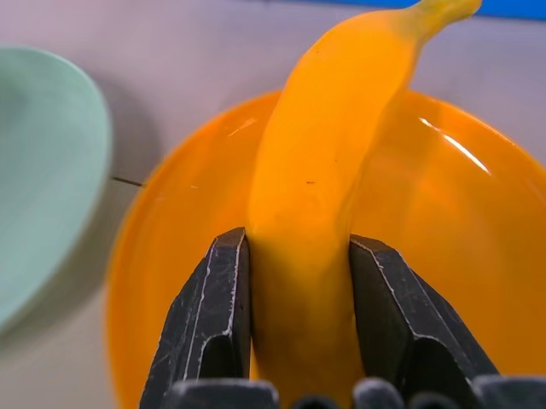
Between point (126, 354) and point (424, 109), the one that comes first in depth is point (126, 354).
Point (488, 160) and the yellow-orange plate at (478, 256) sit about 4.5 cm from each other.
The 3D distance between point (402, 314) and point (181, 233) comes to 11.3 cm.
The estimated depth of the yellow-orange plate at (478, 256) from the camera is 14.8 cm.
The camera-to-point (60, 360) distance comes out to 13.9 cm.
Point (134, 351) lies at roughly 12.8 cm from the camera.
